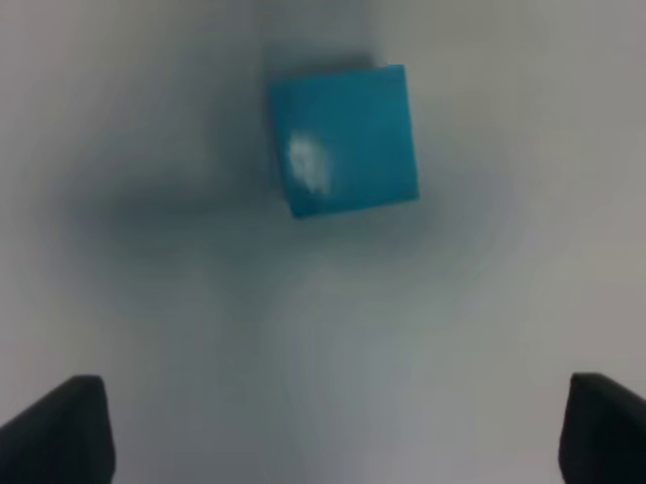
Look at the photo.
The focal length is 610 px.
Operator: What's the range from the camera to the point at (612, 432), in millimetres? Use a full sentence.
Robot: The point at (612, 432) lies at roughly 101 millimetres from the camera.
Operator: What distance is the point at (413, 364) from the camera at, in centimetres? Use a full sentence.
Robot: Measured from the camera, the point at (413, 364) is 24.2 centimetres away.
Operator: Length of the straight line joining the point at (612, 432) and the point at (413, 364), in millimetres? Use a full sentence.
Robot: The distance separating the point at (612, 432) and the point at (413, 364) is roughly 143 millimetres.
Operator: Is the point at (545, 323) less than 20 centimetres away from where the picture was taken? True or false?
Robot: false
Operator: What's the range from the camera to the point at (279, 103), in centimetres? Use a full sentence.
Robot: Looking through the camera, the point at (279, 103) is about 18.5 centimetres away.
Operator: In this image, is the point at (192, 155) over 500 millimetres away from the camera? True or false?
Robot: false
